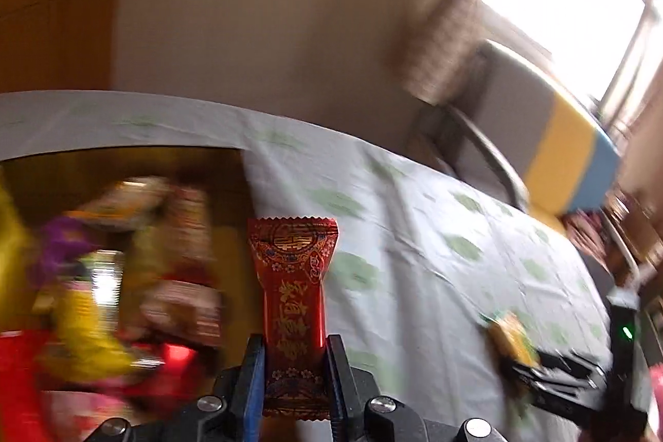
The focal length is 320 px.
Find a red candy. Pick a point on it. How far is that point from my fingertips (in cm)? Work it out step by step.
Where the fingertips would meet: pixel (292, 342), depth ≈ 13.1 cm
Red candy: pixel (294, 293), depth ≈ 11.3 cm
Forward = object depth − fingertip depth = 11.3 − 13.1 = -1.8 cm
Right of the fingertips ≈ 0.1 cm
Down from the fingertips ≈ -2.3 cm
Distance = √(forward² + right² + down²) = √((-1.8)² + 0.1² + (-2.3)²) = 2.9 cm
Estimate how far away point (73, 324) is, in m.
0.144
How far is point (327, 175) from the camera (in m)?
0.375
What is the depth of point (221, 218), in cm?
28.5
